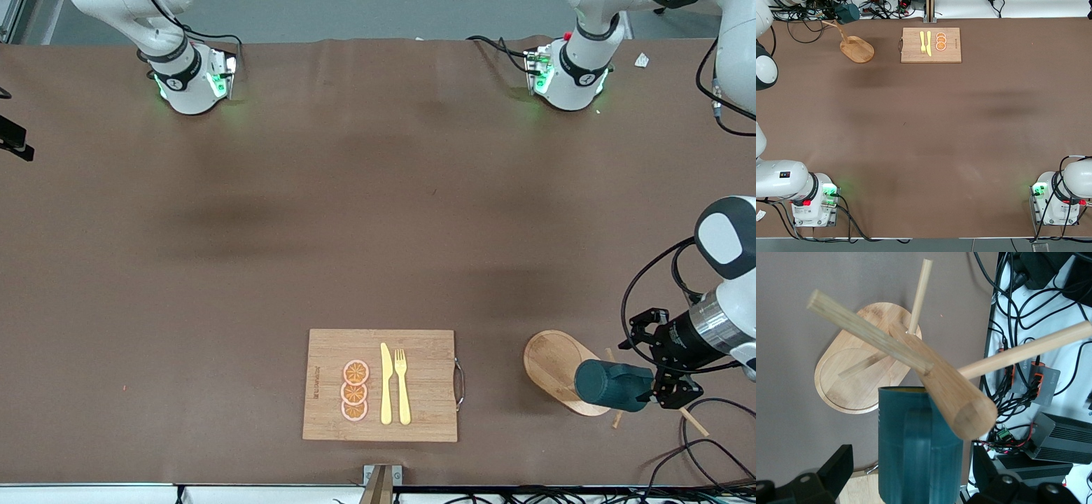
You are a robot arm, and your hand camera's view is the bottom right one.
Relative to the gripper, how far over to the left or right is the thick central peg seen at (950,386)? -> 0.024 metres right
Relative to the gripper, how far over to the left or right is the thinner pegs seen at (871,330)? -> 0.017 metres left
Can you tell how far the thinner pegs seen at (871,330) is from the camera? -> 0.103 metres
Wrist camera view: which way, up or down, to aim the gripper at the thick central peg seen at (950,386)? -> Up
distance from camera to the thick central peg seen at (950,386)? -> 0.110 metres
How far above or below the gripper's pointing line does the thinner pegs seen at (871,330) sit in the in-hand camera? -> 0.092 metres up
